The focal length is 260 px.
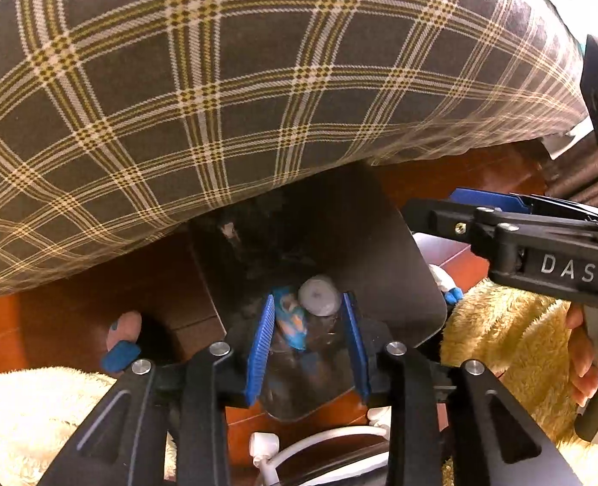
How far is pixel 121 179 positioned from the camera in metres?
0.10

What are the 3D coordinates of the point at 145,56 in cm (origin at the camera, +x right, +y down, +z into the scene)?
(-4.3, -5.1, 5.0)

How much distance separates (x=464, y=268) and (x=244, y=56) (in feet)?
1.91

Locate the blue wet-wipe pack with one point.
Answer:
[288,321]

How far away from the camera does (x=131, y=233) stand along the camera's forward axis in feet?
0.50

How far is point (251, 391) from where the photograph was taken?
0.07m

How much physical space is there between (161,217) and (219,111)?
91 millimetres

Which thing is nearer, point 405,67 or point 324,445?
point 405,67

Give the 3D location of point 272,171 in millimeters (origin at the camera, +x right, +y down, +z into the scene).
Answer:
(-15, -40, 145)

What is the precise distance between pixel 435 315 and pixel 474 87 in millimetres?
203

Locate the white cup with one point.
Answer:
(319,297)

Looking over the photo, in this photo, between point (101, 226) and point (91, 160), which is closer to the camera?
point (91, 160)

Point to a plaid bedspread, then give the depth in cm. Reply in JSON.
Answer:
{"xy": [245, 85], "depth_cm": 7.8}

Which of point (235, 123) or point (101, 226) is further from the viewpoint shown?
point (101, 226)

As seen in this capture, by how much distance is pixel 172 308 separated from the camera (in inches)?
13.24

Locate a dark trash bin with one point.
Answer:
(386, 266)

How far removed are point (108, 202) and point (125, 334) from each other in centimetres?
24.6

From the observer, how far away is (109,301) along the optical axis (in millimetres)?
315

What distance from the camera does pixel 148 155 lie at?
9.1cm

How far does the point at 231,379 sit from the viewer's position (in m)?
0.07

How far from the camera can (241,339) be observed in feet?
0.29
